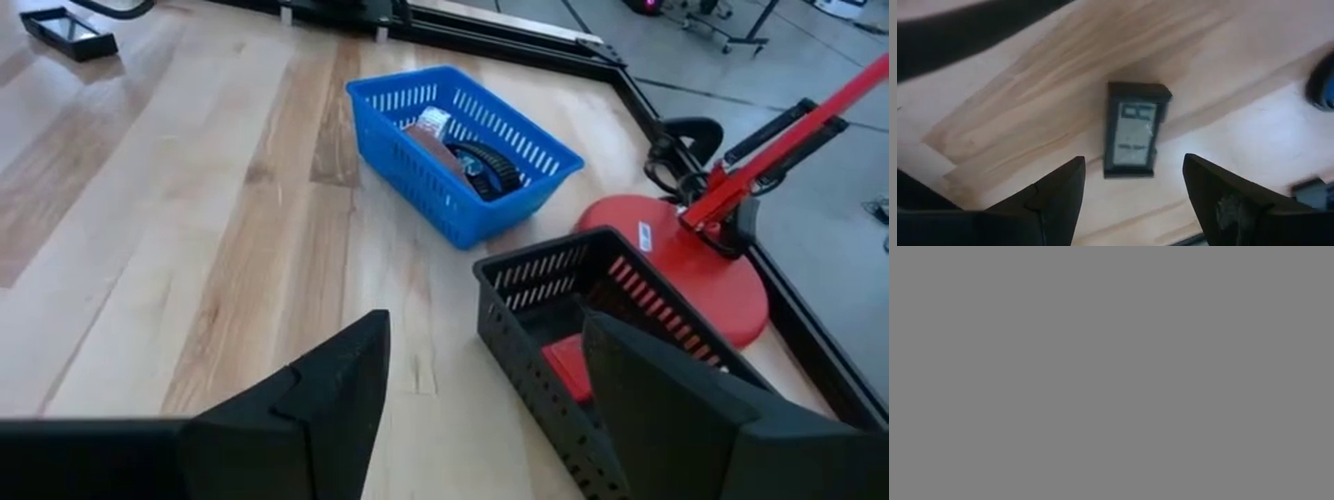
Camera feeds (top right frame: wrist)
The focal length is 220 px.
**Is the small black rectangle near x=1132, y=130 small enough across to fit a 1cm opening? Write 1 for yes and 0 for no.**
0

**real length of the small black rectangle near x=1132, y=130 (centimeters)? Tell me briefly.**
Somewhere around 6.2cm.

